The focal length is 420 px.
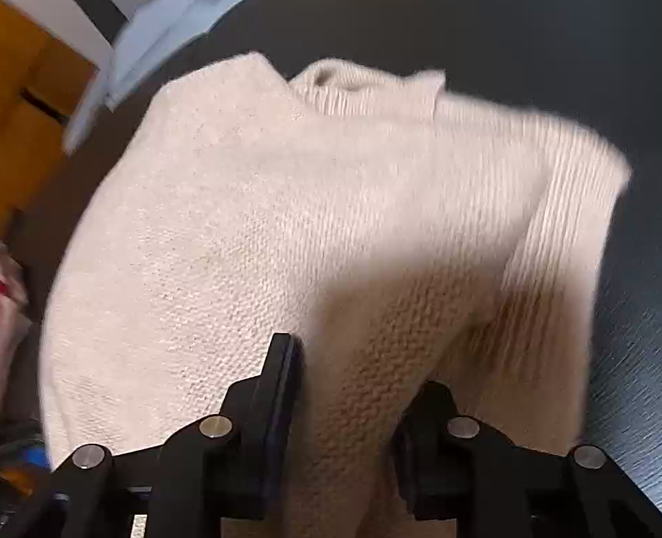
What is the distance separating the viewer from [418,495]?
0.067 m

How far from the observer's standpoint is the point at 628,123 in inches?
5.19

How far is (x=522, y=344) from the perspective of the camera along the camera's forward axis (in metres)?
0.120

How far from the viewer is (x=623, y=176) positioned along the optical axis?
12.8cm

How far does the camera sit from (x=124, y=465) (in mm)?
71

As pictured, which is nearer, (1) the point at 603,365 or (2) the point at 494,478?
(2) the point at 494,478

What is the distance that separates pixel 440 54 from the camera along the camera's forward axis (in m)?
0.209

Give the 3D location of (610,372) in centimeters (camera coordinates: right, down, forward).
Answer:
(8.9, 3.5, 11.1)

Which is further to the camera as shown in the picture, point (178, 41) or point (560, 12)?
point (178, 41)

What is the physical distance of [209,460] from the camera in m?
0.071

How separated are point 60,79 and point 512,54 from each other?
1.641m

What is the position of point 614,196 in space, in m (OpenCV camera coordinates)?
(0.104, -0.025, 0.127)

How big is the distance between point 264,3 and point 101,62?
1.374 meters

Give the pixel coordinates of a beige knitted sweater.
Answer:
(309, 233)

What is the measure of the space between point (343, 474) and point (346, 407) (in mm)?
18

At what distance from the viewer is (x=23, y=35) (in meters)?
1.087

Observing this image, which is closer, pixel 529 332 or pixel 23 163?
pixel 529 332

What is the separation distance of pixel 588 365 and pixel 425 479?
0.081 meters
